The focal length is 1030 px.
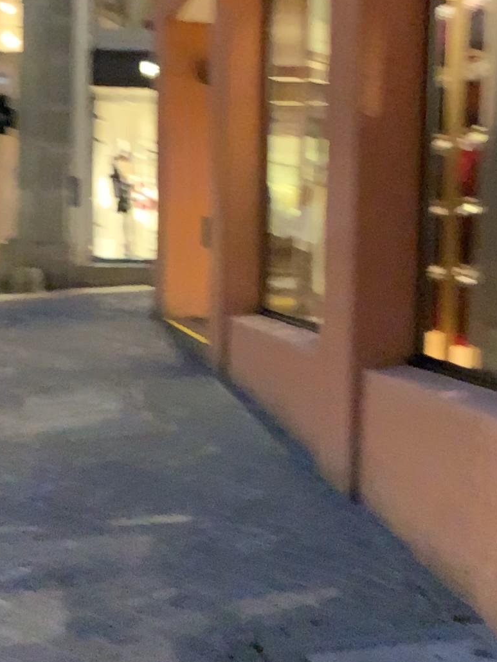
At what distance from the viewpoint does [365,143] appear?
4387 mm

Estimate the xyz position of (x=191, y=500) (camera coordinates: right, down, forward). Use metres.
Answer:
(-0.24, 0.73, 4.45)

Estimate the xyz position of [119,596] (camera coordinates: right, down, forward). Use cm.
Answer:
(-43, 88, 344)

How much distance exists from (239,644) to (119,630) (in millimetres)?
388

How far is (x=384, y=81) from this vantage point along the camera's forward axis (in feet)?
14.3

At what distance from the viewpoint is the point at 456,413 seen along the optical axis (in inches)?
136

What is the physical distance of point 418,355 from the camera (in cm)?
431

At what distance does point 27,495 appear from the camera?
180 inches

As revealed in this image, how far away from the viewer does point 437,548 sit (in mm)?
3624

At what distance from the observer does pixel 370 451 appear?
13.9ft

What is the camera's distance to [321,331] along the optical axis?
15.5 feet

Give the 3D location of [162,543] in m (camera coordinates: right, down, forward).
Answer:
(-0.33, 0.81, 3.94)

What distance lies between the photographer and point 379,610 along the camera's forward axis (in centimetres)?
329
